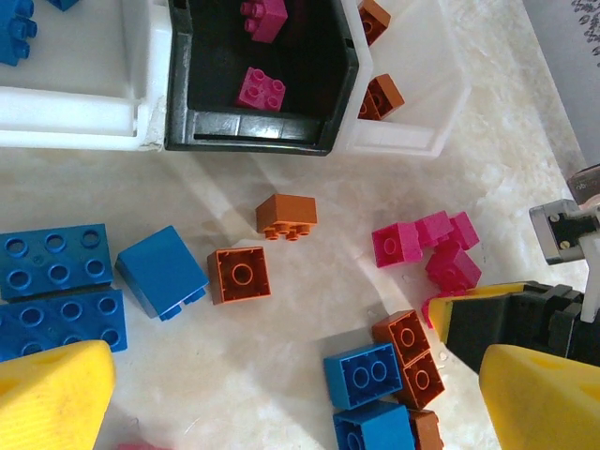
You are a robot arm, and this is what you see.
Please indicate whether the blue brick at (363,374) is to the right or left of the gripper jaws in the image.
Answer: right
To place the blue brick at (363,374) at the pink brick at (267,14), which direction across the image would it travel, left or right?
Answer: left
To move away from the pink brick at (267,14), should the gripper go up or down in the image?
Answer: down
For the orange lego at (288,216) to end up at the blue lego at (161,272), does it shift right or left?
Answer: left
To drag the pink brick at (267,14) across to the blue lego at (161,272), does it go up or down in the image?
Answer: down
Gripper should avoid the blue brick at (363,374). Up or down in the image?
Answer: up
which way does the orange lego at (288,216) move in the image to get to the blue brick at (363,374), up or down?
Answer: down
